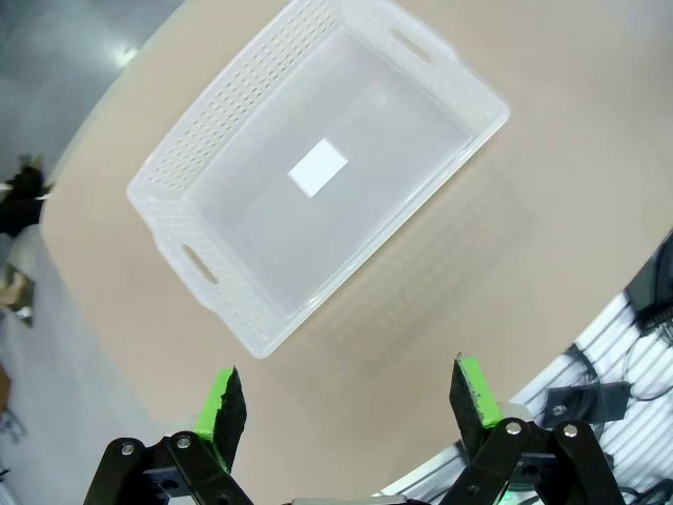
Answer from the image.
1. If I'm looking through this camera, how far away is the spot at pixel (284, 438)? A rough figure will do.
It's 39 cm away.
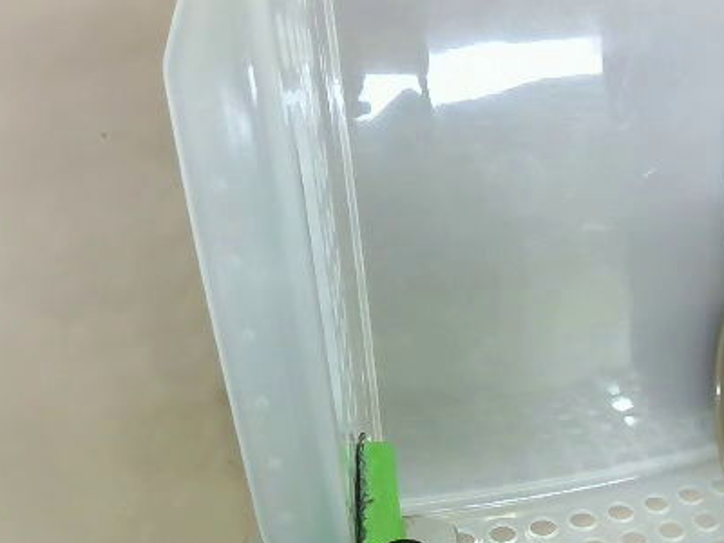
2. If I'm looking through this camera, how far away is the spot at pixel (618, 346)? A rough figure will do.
It's 17 cm away.
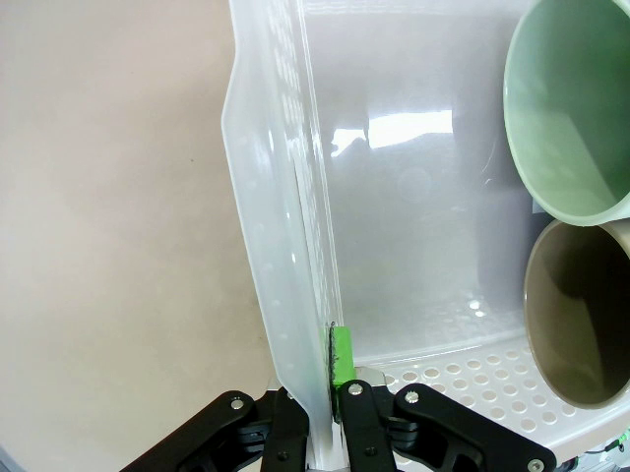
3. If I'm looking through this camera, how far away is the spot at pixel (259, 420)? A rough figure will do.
It's 9 cm away.
